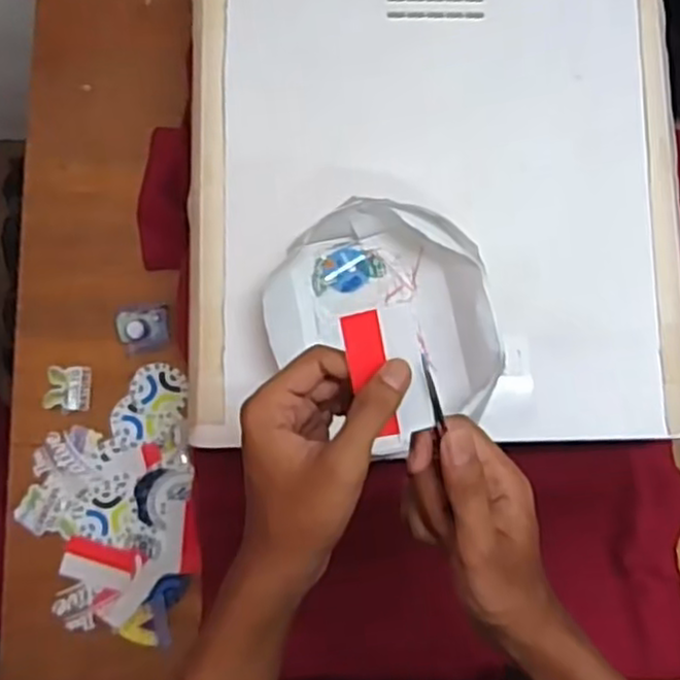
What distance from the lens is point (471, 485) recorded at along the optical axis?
386mm

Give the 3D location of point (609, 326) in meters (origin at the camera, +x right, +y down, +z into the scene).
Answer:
(0.216, -0.011, 0.583)

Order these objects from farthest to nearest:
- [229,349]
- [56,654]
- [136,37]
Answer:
[136,37]
[56,654]
[229,349]

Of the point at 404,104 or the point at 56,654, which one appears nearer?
the point at 404,104

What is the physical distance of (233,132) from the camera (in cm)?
60.5

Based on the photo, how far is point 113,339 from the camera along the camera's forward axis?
28.82 inches

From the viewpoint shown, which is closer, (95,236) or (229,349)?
(229,349)

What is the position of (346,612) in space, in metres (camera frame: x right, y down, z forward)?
(0.007, 0.257, 0.696)

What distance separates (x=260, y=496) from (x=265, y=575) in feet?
0.130

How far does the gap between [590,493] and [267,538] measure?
1.314ft

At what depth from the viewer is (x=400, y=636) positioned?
2.286ft

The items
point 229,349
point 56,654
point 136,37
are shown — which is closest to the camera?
point 229,349

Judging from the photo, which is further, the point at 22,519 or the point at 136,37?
the point at 136,37

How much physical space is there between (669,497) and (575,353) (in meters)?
0.196

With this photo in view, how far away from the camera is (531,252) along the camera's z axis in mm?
596

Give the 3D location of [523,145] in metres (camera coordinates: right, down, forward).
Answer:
(0.153, -0.161, 0.609)

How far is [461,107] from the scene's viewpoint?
613 mm

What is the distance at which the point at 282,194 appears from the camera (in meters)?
0.598

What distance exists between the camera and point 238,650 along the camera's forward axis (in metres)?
0.380

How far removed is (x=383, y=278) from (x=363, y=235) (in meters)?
0.038

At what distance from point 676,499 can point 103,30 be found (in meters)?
0.750

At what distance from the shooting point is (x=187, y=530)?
69.7cm

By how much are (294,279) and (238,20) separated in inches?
8.90
